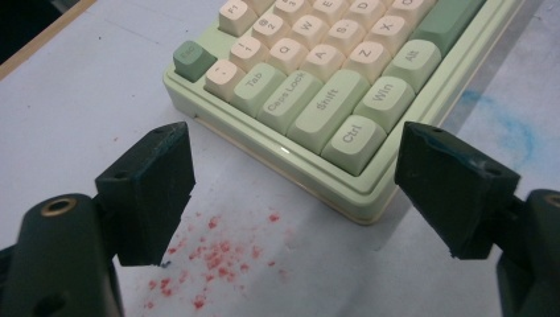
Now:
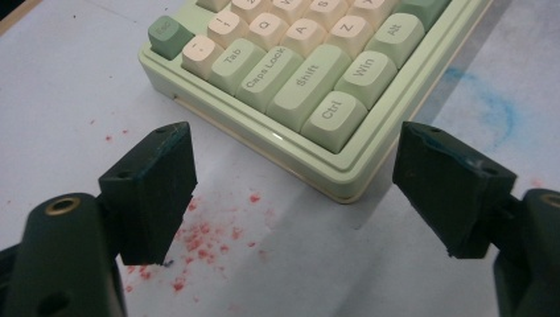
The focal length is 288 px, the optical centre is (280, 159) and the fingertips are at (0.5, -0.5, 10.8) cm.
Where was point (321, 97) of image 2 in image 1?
[341, 120]
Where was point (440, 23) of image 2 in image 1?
[456, 48]
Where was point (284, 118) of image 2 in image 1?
[305, 140]
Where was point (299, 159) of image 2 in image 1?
[319, 181]
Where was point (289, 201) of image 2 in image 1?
[309, 221]
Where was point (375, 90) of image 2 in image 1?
[394, 114]
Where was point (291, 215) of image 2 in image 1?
[310, 236]
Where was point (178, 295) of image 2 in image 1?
[199, 312]
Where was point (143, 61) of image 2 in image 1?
[166, 82]
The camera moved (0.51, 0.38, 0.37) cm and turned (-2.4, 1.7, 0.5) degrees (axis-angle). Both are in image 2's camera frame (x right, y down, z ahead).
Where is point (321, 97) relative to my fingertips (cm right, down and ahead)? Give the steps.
Match in image 1: (341, 120)
Lens distortion: small
Corrected for the turn = (341, 120) rotated by (2.4, -1.7, -0.5) degrees = (332, 107)
Shift in x = 332 - 321 = 11 px
Pixels from centre = 332 - 280 = 52 px
Depth = (focal length * move right - pixels from centre * move ahead) / shift = (288 * 0.51 - 52 * 0.37) / 11 = (146.88 - 19.24) / 11 = 127.64 / 11 = 11.6 cm
Right of the camera = (x - centre x) * depth / focal length = (321 - 280) * 11.6 / 288 = 1.7 cm
Down from the camera = (y - centre y) * depth / focal length = (97 - 159) * 11.6 / 288 = -2.5 cm
From the fingertips = (right, down, depth) - fingertips = (1.7, -2.5, 11.6) - (0.5, -0.5, 10.8) = (1.2, -2.0, 0.8) cm
If I closed now, would that point be between the fingertips? maybe
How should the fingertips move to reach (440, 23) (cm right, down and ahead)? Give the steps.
Match in image 1: (456, 48)
Lens distortion: small, but the shift is too small to rely on once the turn is undone
Depth ~ 12.4 cm
Right of the camera = (x - centre x) * depth / focal length = (440 - 280) * 12.4 / 288 = 6.9 cm
Down from the camera = (y - centre y) * depth / focal length = (23 - 159) * 12.4 / 288 = -5.9 cm
From the fingertips = (right, down, depth) - fingertips = (6.9, -5.9, 12.4) - (0.5, -0.5, 10.8) = (6.4, -5.4, 1.6) cm
If I closed now, would that point be between the fingertips? no
